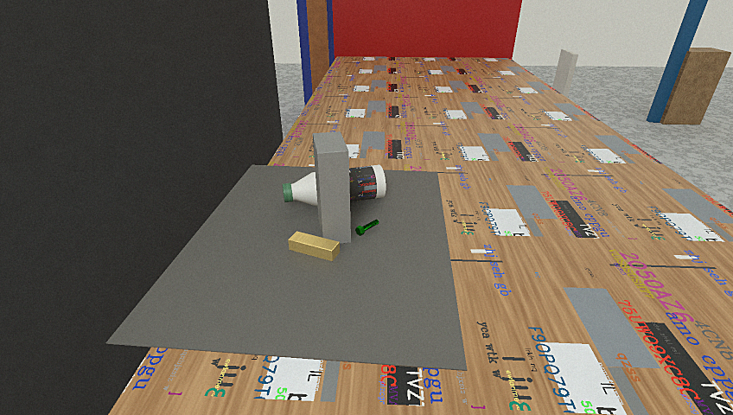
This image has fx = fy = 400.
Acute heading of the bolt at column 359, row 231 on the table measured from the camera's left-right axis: 44 deg
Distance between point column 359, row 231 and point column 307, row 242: 8.1cm
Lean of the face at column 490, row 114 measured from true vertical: 90 deg
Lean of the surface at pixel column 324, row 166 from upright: 0 deg
